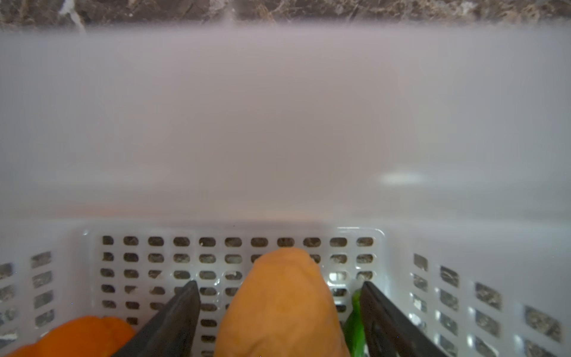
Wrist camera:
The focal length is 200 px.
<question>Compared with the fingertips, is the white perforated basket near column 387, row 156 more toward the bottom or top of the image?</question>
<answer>top</answer>
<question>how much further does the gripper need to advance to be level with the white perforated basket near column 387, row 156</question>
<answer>2.0 in</answer>
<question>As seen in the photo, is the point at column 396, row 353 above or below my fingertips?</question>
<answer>below</answer>
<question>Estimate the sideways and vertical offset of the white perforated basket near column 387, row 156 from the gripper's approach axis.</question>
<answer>2.7 in to the right, then 1.7 in up</answer>
